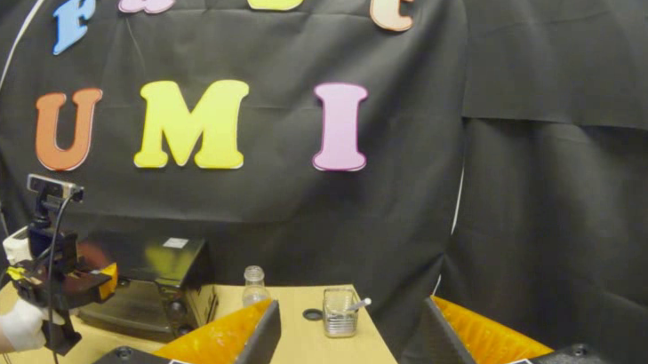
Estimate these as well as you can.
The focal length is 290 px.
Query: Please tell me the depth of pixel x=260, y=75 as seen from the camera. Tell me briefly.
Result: Pixel x=260, y=75 appears at a camera distance of 807 mm.
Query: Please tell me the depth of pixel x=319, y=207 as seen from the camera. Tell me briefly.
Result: Pixel x=319, y=207 appears at a camera distance of 878 mm.
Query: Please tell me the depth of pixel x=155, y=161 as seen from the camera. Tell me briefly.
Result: Pixel x=155, y=161 appears at a camera distance of 772 mm.
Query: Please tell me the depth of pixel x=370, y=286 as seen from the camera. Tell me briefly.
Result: Pixel x=370, y=286 appears at a camera distance of 947 mm.
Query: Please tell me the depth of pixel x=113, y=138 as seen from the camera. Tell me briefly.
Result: Pixel x=113, y=138 appears at a camera distance of 697 mm.
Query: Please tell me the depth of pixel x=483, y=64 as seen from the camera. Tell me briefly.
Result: Pixel x=483, y=64 appears at a camera distance of 806 mm.
